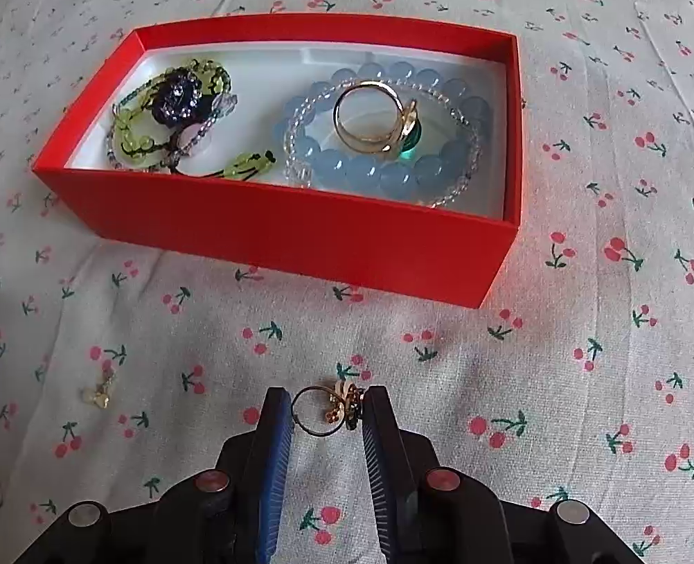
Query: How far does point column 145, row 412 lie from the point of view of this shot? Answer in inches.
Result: 5.7 in
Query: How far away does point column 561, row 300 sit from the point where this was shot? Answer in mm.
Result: 144 mm
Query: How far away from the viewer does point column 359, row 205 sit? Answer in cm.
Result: 11.0 cm
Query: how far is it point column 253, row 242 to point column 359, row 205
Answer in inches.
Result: 2.0 in
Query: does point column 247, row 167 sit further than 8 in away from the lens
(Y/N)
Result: N
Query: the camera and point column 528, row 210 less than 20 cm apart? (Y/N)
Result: Y
